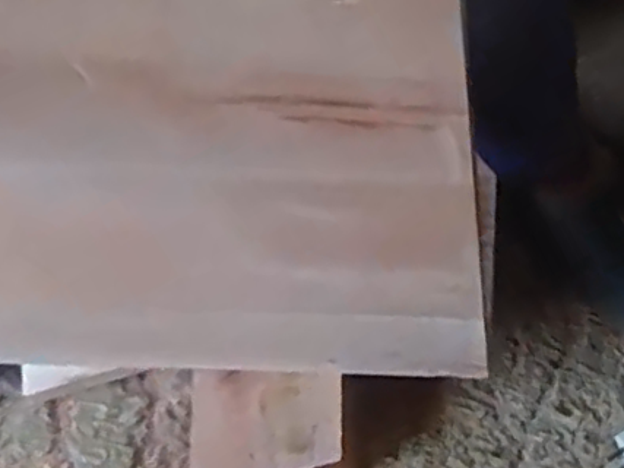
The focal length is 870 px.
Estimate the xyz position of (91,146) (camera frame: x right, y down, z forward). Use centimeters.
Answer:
(-8.5, -3.4, 37.3)

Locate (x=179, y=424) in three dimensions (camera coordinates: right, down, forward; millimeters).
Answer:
(-110, 165, 771)

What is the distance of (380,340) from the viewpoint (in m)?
0.58

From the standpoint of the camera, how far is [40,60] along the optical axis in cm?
31.9

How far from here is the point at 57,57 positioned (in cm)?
31.6

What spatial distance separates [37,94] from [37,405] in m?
0.52

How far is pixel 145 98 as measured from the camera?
1.099ft

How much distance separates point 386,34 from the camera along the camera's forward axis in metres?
0.27

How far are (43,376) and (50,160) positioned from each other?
0.44 meters

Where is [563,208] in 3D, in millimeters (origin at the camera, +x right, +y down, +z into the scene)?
(201, -21, 675)

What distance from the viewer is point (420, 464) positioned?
2.281ft

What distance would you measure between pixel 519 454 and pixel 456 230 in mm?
344

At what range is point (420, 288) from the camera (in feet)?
1.57

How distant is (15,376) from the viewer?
81.7 cm

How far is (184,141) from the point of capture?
0.36m
